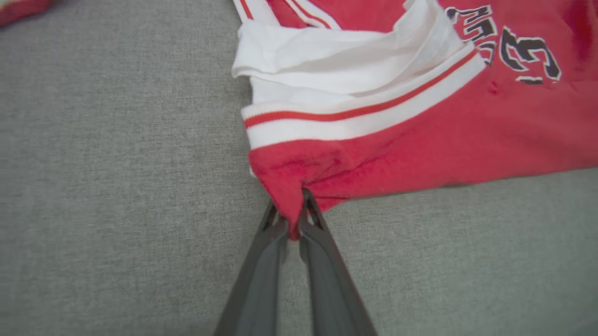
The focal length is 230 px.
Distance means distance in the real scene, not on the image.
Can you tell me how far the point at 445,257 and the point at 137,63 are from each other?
0.705 feet

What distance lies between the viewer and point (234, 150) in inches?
4.83

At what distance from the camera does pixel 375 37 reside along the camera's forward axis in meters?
0.127

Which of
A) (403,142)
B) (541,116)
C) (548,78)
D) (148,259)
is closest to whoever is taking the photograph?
(148,259)

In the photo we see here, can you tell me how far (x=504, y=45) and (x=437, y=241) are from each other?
0.176 metres

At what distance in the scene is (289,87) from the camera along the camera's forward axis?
0.119 m

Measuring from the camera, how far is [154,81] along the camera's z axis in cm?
12.5

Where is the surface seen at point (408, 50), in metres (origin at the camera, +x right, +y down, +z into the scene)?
(0.063, -0.073, 0.128)

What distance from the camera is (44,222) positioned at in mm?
98

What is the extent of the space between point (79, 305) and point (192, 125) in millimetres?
98

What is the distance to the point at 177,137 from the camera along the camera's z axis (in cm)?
11.9

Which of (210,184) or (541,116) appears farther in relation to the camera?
(541,116)

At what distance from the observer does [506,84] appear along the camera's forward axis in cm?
16.4

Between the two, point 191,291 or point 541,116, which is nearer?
point 191,291

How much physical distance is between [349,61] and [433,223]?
10.9 centimetres

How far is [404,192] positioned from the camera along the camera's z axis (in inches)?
5.38

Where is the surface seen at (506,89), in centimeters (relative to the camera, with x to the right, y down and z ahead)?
(15.5, -6.6, 16.2)

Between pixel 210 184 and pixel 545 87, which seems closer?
pixel 210 184

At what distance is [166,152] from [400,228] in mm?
136

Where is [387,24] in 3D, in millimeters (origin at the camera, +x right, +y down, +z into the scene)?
(62, -107, 155)

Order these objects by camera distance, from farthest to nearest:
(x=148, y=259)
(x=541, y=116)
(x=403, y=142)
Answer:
1. (x=541, y=116)
2. (x=403, y=142)
3. (x=148, y=259)

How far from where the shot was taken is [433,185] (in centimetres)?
13.8

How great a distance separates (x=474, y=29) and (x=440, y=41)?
0.289ft
